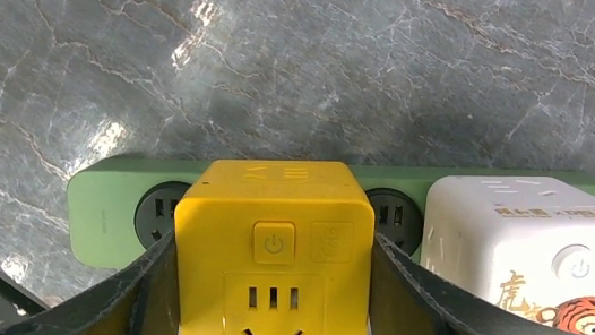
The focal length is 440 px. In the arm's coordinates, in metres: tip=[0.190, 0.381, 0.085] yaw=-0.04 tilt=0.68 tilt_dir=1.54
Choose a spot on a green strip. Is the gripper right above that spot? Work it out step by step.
Green strip: at (104, 215)
Going straight down, the gripper lands at: (276, 242)
Error right in the picture ≈ -0.076 m
Error up in the picture ≈ -0.002 m
Picture right, in the arm's axes = (cos(yaw), sin(yaw)) = (cos(-0.04), sin(-0.04)) = (0.999, -0.040)
Picture up, in the arm's axes = (-sin(yaw), cos(yaw)) = (0.040, 0.999)
Move = error right · picture right + error up · picture up = -0.076 · (0.999, -0.040) + (-0.002) · (0.040, 0.999) = (-0.076, 0.001) m
New position = tip + move = (0.190, 0.381) + (-0.076, 0.001) = (0.114, 0.382) m
Length of the move = √((-0.076)² + 0.001²) = 0.076 m
Lined up (within 0.02 m)? 0.076 ≥ 0.02, so no
